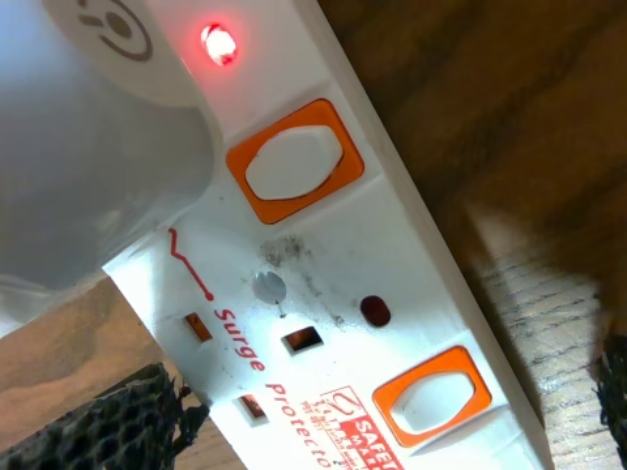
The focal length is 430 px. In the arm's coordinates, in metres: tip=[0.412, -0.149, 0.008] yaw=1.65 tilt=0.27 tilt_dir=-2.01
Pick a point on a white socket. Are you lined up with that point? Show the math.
White socket: pixel (352, 300)
Where the gripper would land: (370, 388)
Offset right in the image ~ -0.002 m
Offset up in the image ~ 0.026 m
Image right, in the arm's axes = (cos(yaw), sin(yaw)) = (cos(1.65), sin(1.65)) = (-0.079, 0.997)
Image up, in the arm's axes = (-sin(yaw), cos(yaw)) = (-0.997, -0.079)
Move = offset right * image right + offset up * image up = -0.002 * (-0.079, 0.997) + 0.026 * (-0.997, -0.079) = (-0.026, -0.004) m
Target = tip + move = (0.412, -0.149) + (-0.026, -0.004) = (0.386, -0.153) m
Distance to move = sqrt((-0.026)**2 + (-0.004)**2) = 0.026 m
Lined up (within 0.02 m)? 0.026 >= 0.02, so no
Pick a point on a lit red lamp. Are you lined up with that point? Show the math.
Lit red lamp: pixel (221, 43)
Where the gripper would land: (370, 388)
Offset right in the image ~ -0.023 m
Offset up in the image ~ 0.071 m
Image right, in the arm's axes = (cos(yaw), sin(yaw)) = (cos(1.65), sin(1.65)) = (-0.079, 0.997)
Image up, in the arm's axes = (-sin(yaw), cos(yaw)) = (-0.997, -0.079)
Move = offset right * image right + offset up * image up = -0.023 * (-0.079, 0.997) + 0.071 * (-0.997, -0.079) = (-0.069, -0.029) m
Target = tip + move = (0.412, -0.149) + (-0.069, -0.029) = (0.343, -0.178) m
Distance to move = sqrt((-0.069)**2 + (-0.029)**2) = 0.075 m
Lined up (within 0.02 m)? 0.075 >= 0.02, so no
